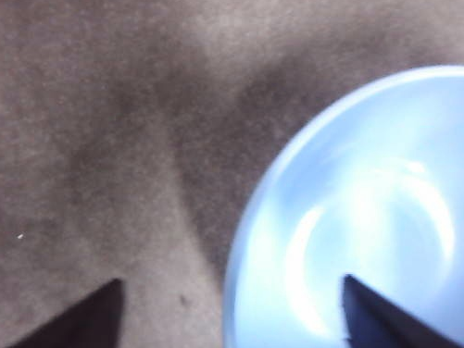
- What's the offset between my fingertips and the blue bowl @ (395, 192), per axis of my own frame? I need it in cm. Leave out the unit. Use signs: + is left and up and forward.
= (-6.2, 1.1, 4.9)
